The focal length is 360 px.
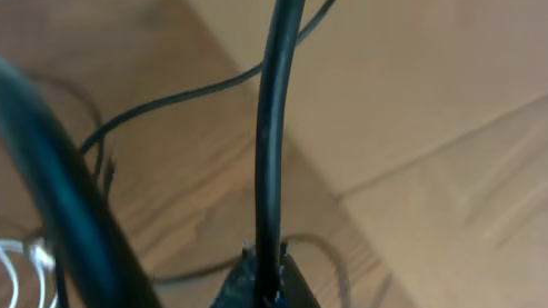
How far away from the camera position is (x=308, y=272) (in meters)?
0.41

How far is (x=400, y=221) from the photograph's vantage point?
42.8cm

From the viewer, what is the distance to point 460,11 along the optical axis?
292 mm

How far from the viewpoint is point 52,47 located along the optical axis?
0.39 metres

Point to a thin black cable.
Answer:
(275, 127)

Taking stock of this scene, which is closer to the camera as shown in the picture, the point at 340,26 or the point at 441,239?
the point at 340,26

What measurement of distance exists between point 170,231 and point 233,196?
0.08m

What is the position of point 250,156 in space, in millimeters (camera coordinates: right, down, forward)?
(-29, 3, 439)

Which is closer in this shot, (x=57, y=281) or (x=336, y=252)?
(x=57, y=281)

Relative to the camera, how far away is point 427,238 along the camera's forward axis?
41.2cm

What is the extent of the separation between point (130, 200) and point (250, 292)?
316mm

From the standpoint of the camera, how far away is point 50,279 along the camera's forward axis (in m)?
0.30

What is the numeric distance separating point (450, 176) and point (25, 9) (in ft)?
1.60

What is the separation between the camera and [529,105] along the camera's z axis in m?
0.29

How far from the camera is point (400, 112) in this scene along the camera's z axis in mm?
366

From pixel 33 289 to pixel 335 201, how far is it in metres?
0.34

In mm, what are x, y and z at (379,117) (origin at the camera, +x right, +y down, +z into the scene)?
(110, -38, 384)

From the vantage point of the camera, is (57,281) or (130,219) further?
(130,219)
